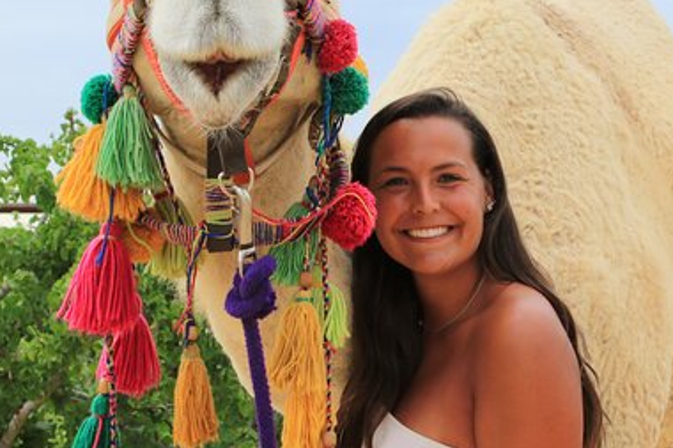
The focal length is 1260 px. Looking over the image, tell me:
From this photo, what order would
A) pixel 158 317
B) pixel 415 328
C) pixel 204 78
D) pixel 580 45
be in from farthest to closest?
pixel 158 317 > pixel 580 45 > pixel 415 328 > pixel 204 78

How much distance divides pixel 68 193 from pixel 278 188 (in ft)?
1.37

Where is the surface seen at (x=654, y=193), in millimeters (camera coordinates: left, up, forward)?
(-992, 93, 3865)

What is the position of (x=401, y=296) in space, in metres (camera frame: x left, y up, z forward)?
(-0.14, -0.15, 2.65)

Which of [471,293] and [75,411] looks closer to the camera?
[471,293]

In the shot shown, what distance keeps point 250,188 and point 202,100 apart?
0.93 ft

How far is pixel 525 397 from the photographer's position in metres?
2.29

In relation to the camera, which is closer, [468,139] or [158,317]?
[468,139]

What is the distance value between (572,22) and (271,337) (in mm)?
1829

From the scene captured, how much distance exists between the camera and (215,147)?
240 cm

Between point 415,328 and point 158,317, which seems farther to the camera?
point 158,317

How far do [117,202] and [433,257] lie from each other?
64cm

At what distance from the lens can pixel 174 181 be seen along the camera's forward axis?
8.51 ft

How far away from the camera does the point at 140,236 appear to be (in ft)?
8.62

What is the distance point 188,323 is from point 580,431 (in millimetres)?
818

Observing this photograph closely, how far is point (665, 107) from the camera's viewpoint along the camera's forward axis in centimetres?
429

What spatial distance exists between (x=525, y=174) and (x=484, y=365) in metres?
1.01

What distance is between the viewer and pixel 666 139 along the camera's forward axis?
410 cm

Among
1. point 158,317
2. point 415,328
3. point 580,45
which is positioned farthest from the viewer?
point 158,317

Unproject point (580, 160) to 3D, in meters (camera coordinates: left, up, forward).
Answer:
(-0.67, 0.17, 3.40)

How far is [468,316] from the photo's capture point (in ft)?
8.16

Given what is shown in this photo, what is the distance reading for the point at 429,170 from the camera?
2483mm

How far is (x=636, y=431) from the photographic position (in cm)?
317
